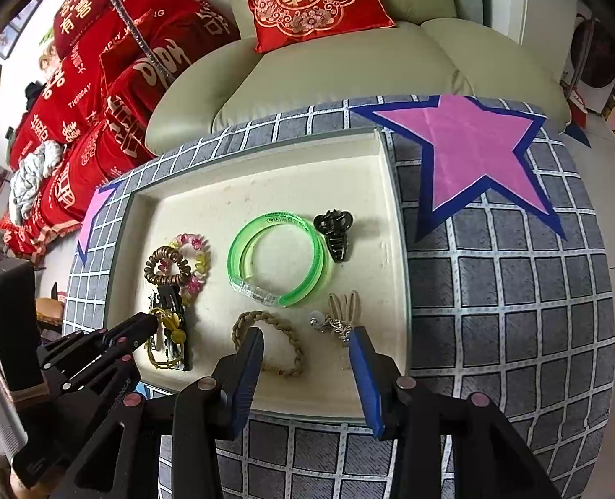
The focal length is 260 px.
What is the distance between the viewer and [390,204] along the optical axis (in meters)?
0.18

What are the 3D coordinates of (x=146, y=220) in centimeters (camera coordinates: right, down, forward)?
(-20.3, -4.0, 28.0)

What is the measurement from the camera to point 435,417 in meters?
0.06

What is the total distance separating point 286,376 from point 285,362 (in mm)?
11

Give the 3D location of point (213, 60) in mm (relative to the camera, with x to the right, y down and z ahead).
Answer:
(-267, -561, 566)

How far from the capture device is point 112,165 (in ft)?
2.60

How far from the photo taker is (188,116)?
49.6cm

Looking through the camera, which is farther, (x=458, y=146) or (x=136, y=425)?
(x=458, y=146)

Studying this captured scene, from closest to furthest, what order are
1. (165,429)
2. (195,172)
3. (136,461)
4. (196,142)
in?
1. (136,461)
2. (165,429)
3. (195,172)
4. (196,142)

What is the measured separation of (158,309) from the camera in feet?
0.69

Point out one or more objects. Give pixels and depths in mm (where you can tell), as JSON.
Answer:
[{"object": "earring", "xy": [332, 324], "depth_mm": 177}, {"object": "green bangle", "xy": [278, 260]}, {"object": "cream tray", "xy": [269, 185], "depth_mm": 238}, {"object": "yellow hair tie", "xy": [169, 332]}, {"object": "braided tan tie", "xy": [269, 339]}, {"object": "beige sofa", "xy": [332, 67], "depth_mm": 446}]

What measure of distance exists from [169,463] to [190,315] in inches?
6.70

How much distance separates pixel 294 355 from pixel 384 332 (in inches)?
2.66

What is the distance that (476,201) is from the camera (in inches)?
7.11

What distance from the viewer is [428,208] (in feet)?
0.62

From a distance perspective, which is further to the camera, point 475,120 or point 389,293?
point 475,120

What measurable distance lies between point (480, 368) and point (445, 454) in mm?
69

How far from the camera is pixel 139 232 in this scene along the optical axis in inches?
10.67
